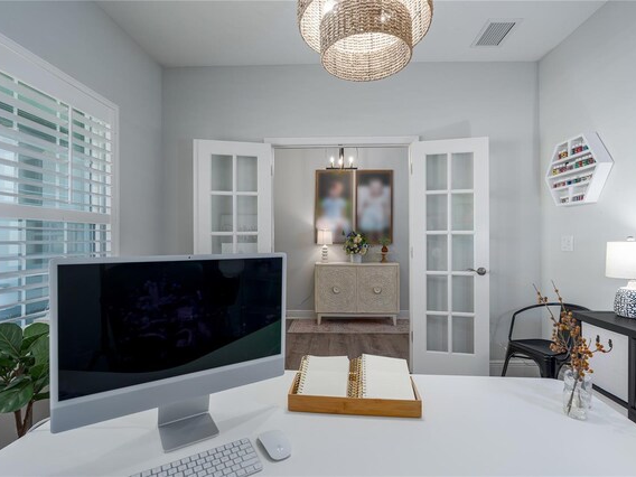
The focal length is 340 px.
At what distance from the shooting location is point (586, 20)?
242cm

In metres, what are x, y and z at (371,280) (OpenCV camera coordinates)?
(0.73, 0.57, 4.62)

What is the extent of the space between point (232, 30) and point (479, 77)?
2.16 m

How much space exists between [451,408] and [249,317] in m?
0.69

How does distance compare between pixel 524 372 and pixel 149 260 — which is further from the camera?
pixel 524 372

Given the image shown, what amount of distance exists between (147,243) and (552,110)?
3.61m

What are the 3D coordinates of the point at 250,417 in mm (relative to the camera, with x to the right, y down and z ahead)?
(-198, 525, 1012)

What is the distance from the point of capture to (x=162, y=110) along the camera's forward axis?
324 centimetres

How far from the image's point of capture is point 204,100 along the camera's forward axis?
3216mm

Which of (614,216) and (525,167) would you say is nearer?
(614,216)

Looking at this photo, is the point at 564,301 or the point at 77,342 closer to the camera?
the point at 77,342

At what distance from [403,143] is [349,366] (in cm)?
241

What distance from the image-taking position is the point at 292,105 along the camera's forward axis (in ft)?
10.4

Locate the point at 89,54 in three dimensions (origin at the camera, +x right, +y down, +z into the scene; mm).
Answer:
(-1516, -1223, 2315)

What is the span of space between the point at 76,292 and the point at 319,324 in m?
4.13

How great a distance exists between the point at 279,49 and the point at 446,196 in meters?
1.90

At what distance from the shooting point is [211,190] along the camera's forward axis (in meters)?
3.06

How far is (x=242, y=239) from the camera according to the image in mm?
3106

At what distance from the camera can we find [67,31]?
6.99ft

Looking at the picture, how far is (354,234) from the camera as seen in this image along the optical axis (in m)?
4.96

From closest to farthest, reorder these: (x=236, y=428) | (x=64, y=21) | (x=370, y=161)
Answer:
1. (x=236, y=428)
2. (x=64, y=21)
3. (x=370, y=161)

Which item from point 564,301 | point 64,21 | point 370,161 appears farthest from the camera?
point 370,161

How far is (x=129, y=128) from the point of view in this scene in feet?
9.06
